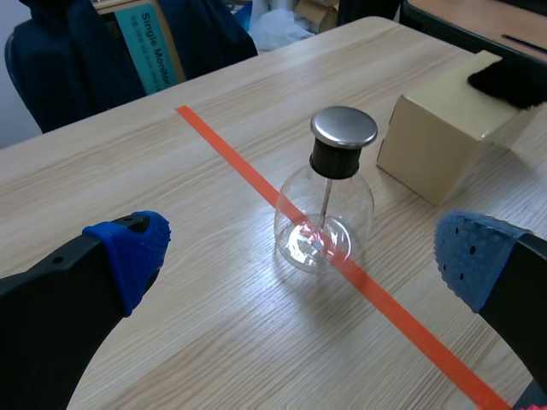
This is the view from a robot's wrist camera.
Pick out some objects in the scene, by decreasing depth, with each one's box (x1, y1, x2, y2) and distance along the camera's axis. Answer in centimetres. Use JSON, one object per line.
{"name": "white plastic bag", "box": [249, 9, 314, 52], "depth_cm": 219.4}
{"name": "cardboard monitor box", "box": [94, 0, 185, 95], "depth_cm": 54.5}
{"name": "black fuzzy object", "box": [468, 58, 547, 109], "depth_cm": 35.8}
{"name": "beige box", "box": [377, 51, 538, 205], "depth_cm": 34.4}
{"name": "clear glass bottle", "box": [274, 107, 378, 273], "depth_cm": 28.4}
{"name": "orange tape strip", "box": [176, 106, 510, 409], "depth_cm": 28.2}

